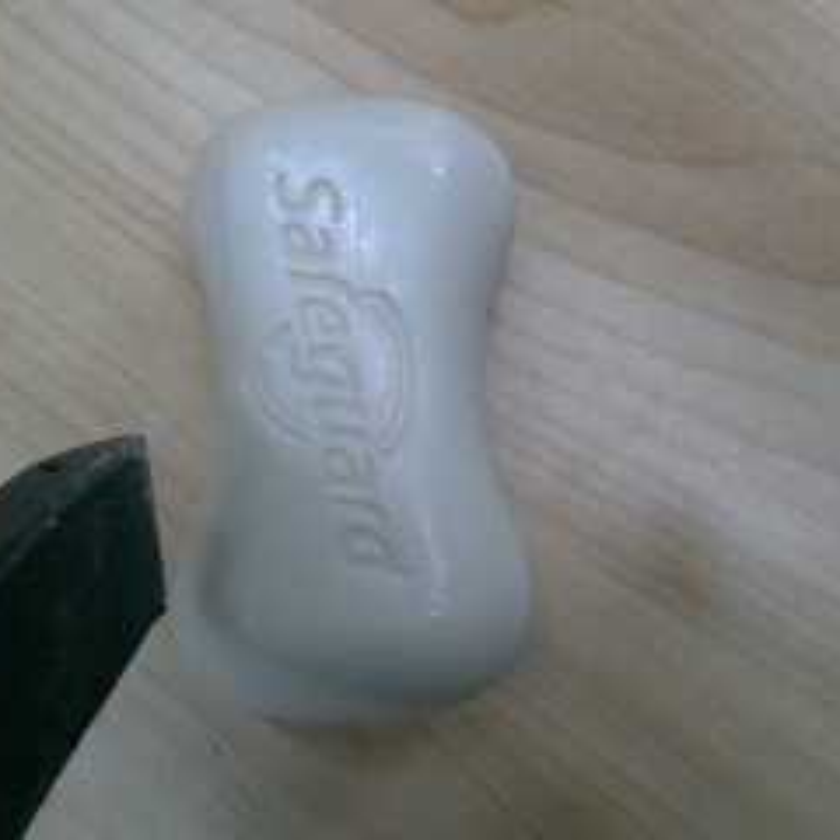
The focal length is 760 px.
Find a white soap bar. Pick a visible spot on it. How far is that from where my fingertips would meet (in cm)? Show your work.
Where the fingertips would meet: pixel (531, 463), depth ≈ 11.2 cm
White soap bar: pixel (351, 411), depth ≈ 10.2 cm
Forward = object depth − fingertip depth = 10.2 − 11.2 = -1.0 cm
Right of the fingertips ≈ -2.5 cm
Down from the fingertips ≈ -0.8 cm
Straight-line distance = √(forward² + right² + down²) = √((-1.0)² + (-2.5)² + (-0.8)²) = 2.8 cm
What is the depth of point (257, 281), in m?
0.104
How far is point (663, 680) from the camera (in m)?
0.127
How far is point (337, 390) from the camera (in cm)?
10.2
